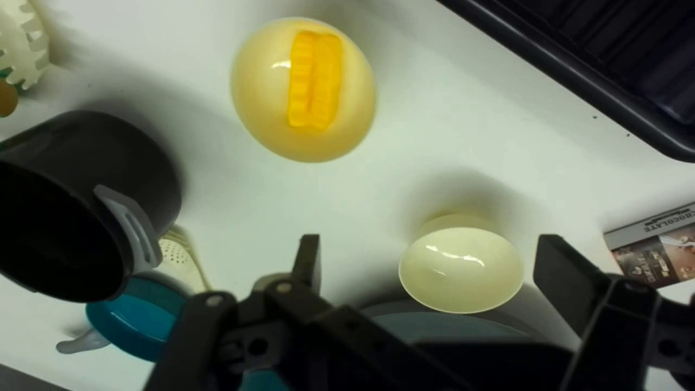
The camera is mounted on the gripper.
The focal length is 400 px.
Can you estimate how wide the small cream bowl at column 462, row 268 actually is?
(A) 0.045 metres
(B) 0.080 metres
B

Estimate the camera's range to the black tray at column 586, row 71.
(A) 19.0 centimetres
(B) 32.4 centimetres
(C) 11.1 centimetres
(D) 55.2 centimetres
A

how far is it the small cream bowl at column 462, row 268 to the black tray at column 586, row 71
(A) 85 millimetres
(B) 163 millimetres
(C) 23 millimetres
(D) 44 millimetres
B

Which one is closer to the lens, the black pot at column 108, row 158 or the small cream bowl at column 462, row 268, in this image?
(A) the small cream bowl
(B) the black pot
B

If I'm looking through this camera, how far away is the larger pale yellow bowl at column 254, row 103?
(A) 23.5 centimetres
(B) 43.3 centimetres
A

